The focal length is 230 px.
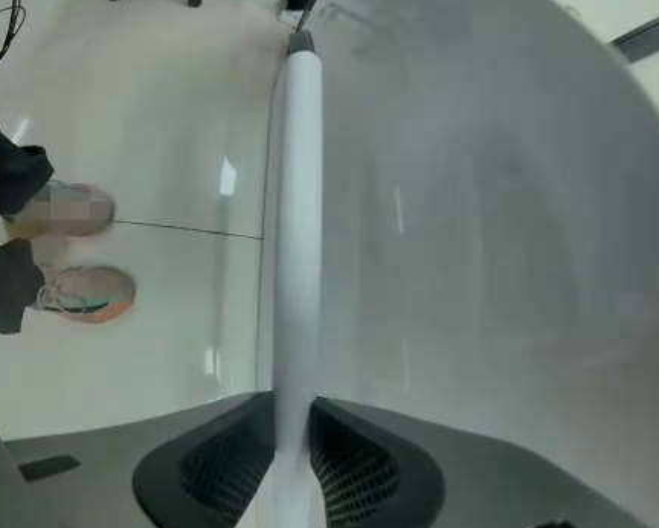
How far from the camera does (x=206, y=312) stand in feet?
1.444

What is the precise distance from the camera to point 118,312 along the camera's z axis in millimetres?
334

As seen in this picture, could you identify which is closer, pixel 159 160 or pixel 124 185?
pixel 124 185

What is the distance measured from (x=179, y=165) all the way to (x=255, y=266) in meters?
0.306

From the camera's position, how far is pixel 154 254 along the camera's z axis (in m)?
0.403

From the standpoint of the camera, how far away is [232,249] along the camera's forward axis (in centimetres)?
49.3

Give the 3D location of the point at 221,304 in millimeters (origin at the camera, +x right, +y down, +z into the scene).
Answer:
(-233, 87, 460)

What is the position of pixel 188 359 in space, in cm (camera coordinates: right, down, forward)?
(-29.1, 19.8, 40.0)

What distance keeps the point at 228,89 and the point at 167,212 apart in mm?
444

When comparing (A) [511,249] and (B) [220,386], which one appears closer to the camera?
(A) [511,249]

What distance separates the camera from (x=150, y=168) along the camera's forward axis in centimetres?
41.9

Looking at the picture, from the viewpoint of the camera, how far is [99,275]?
31.8cm

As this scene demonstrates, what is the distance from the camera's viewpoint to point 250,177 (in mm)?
548

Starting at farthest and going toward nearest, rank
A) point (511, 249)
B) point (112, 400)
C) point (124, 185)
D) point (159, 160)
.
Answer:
point (159, 160), point (124, 185), point (112, 400), point (511, 249)

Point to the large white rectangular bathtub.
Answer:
(501, 203)

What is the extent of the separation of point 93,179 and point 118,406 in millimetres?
499

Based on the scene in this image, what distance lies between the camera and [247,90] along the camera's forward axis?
601 mm

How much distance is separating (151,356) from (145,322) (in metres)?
0.071
